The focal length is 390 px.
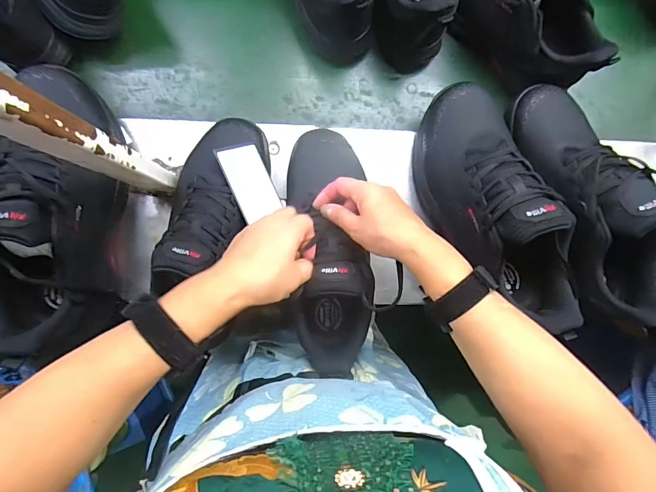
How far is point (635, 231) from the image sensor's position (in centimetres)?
39.5

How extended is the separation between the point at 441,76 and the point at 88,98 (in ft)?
1.522

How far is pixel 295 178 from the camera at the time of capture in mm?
471

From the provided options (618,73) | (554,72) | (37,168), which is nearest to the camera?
(37,168)

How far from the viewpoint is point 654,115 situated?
0.587 m

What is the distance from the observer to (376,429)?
0.220 meters

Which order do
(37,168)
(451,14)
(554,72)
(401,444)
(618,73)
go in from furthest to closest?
(618,73) > (554,72) > (451,14) > (37,168) > (401,444)

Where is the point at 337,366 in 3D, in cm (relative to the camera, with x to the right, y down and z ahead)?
(1.0, 12.9, 41.0)

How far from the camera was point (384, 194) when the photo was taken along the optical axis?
0.371m

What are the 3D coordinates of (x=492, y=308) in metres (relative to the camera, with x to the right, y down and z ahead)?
(0.129, 0.049, 0.302)

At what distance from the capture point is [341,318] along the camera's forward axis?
1.586 feet

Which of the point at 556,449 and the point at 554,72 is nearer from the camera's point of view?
the point at 556,449

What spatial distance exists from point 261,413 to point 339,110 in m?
0.411

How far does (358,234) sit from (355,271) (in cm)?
4.5

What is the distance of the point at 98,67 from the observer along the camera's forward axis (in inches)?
20.12

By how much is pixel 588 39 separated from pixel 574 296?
12.65 inches

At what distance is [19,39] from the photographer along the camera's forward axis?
41.6 cm

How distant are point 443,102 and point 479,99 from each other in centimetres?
4.1

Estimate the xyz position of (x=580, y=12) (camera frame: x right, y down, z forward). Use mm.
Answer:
(311, -288, 474)

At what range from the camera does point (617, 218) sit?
0.406 m

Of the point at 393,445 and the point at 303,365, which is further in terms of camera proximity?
the point at 303,365

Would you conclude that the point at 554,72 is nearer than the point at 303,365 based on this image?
No

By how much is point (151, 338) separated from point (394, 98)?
1.465 feet
